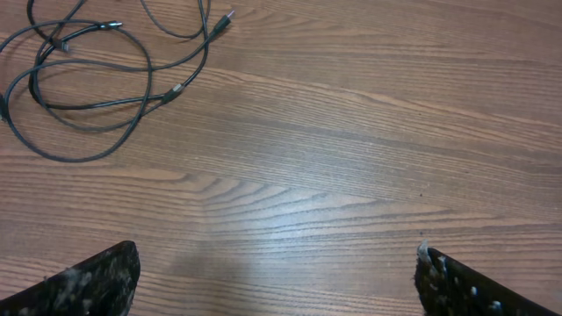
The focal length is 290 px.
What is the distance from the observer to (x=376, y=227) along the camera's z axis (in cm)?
37.2

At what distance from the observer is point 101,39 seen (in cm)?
40.7

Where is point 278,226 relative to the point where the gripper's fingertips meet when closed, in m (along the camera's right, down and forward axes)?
(-0.003, 0.051, 0.262)

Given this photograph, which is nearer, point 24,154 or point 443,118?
point 24,154

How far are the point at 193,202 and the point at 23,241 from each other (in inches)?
7.44

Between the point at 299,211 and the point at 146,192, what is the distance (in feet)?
0.628

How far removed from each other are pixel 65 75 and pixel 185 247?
286 mm

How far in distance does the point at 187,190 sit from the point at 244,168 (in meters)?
0.076

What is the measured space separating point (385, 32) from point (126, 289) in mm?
513

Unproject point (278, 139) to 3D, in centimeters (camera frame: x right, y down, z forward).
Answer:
(-0.4, -2.7, 39.3)

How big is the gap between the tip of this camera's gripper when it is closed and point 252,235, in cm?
26.5

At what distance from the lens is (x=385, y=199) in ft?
1.264

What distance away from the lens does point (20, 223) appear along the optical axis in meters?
0.323

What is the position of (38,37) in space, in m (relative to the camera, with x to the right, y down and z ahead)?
(-0.342, -0.170, 0.396)

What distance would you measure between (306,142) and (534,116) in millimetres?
385

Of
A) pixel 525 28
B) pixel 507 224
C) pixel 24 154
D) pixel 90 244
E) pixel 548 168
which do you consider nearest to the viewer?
pixel 90 244

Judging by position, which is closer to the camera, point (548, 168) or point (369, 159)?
point (369, 159)

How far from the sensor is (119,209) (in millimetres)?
340

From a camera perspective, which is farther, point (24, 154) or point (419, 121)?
point (419, 121)

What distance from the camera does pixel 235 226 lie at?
35.1cm

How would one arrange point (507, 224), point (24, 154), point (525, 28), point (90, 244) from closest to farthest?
point (90, 244) → point (24, 154) → point (507, 224) → point (525, 28)

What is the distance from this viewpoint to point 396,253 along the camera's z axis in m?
0.365

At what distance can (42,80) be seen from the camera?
37.8cm

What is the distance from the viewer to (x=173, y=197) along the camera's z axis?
0.353 m

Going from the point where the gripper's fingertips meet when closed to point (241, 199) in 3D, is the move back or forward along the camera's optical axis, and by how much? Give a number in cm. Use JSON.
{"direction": "forward", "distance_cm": 26.6}

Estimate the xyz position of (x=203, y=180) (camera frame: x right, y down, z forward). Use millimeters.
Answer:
(-100, 28, 363)

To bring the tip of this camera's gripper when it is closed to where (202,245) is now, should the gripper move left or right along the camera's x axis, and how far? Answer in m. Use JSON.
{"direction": "left", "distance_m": 0.094}
